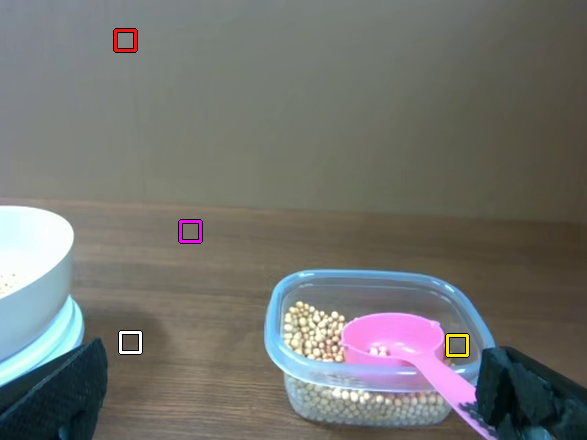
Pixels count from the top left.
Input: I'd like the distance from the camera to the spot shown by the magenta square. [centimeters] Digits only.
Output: 55.0
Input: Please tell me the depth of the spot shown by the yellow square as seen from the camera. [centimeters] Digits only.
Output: 30.6
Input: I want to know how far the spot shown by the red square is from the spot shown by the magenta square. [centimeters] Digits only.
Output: 26.9
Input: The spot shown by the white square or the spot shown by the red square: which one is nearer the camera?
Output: spot shown by the white square
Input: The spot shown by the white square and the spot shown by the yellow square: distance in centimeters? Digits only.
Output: 27.8
